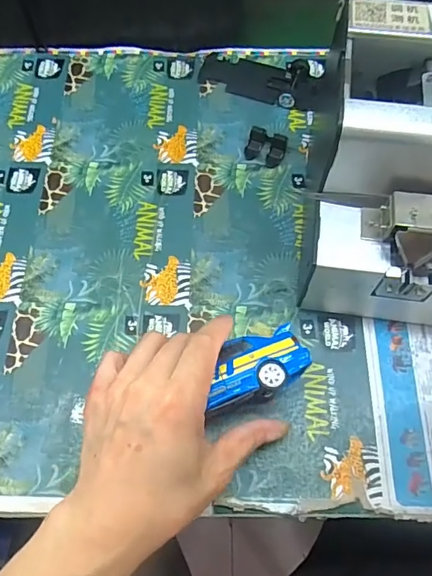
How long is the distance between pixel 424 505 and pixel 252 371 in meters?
0.151

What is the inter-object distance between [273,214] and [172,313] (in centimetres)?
12.9

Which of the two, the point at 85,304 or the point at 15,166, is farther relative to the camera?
the point at 15,166

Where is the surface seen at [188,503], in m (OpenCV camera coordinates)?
(-0.015, 0.119, 0.255)

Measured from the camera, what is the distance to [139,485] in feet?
0.805

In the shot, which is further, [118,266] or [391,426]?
[118,266]

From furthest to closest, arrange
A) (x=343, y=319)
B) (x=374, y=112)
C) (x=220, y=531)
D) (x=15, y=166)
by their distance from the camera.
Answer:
(x=220, y=531) → (x=15, y=166) → (x=343, y=319) → (x=374, y=112)

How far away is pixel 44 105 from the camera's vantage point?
472mm

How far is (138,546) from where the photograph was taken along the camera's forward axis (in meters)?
0.245

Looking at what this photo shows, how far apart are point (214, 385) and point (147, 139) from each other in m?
0.267

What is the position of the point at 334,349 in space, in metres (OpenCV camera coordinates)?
(0.094, 0.049, 0.364)

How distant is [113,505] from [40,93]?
0.415 m

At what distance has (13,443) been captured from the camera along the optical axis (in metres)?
0.335

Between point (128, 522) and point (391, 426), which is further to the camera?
point (391, 426)

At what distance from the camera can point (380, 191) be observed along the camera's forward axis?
1.031ft

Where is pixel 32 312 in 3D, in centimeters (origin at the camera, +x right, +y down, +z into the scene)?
(-15.1, 2.0, 37.8)

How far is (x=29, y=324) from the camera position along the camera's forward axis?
0.375m

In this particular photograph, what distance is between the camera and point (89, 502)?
0.254 meters

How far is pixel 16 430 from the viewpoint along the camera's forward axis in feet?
1.112

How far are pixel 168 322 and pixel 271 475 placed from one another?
0.139 metres

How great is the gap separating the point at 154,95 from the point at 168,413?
1.153 ft

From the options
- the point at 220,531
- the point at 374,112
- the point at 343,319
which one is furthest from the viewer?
the point at 220,531

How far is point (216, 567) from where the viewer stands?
0.943m
